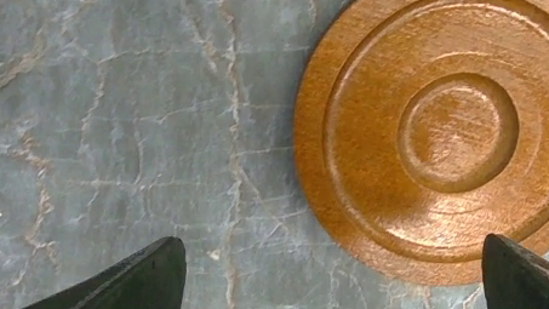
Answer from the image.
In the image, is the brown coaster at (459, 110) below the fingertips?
no

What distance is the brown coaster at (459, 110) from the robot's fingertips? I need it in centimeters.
6.4

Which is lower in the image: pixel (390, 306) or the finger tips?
pixel (390, 306)

